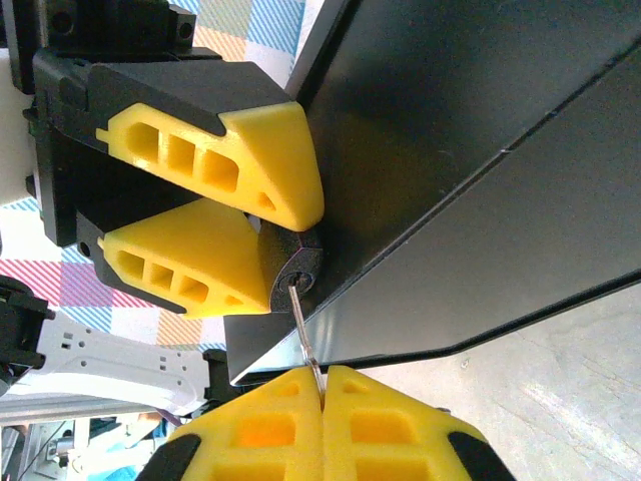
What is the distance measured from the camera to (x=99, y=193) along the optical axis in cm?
14.4

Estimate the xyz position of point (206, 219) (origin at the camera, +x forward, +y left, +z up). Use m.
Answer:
(0.151, 0.042, 0.008)

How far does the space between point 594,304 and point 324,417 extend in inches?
8.22

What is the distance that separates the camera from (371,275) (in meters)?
0.112

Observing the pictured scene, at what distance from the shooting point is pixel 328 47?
12.7 centimetres

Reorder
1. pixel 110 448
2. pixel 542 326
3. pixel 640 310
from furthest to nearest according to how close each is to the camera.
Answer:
1. pixel 110 448
2. pixel 542 326
3. pixel 640 310

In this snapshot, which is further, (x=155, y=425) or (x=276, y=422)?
(x=155, y=425)

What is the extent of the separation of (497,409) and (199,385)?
0.337m

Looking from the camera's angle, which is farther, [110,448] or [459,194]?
[110,448]

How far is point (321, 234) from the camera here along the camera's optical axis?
4.92 inches

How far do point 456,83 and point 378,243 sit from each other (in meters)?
0.041

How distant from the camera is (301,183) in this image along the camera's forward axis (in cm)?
11.4

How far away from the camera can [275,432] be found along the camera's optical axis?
7.2 cm

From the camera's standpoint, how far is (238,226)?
0.505 ft

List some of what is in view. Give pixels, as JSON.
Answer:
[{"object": "key", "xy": [301, 332]}]

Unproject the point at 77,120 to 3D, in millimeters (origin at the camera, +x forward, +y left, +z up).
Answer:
(110, 67, 34)

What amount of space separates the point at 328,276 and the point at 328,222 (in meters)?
0.016

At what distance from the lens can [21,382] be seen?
334 mm
